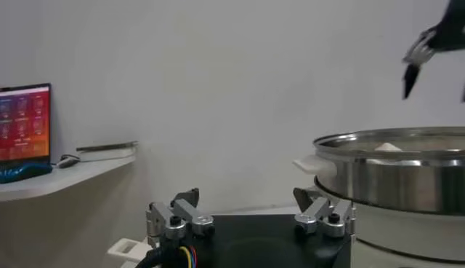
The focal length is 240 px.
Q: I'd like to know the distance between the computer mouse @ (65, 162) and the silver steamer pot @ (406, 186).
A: It's about 70.5cm.
